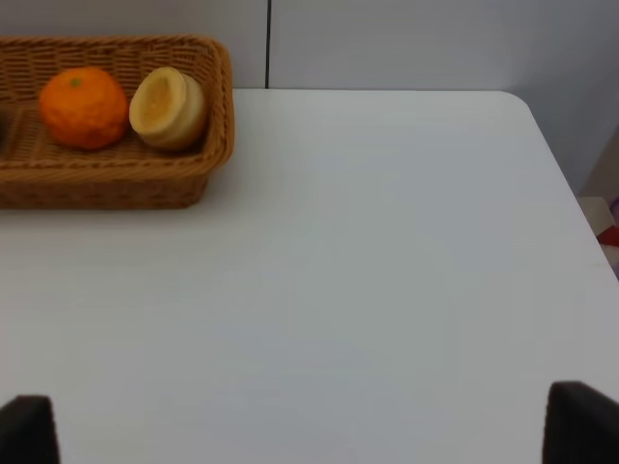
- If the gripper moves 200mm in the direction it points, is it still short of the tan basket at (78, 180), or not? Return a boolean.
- true
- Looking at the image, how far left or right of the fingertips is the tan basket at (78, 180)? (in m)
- 0.153m left
